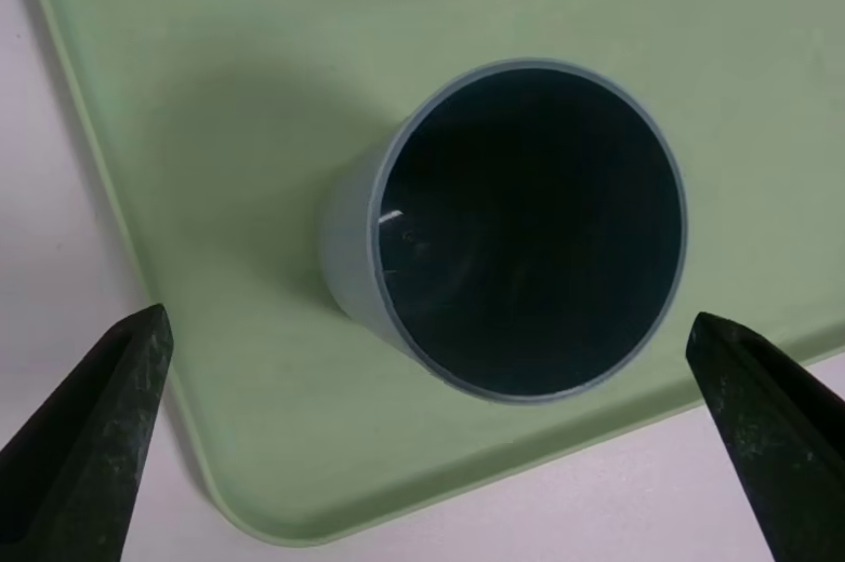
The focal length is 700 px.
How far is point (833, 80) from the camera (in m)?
0.274
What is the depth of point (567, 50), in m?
0.248
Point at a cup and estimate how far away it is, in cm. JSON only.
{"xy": [506, 214], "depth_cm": 22.3}
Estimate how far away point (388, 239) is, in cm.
24.0
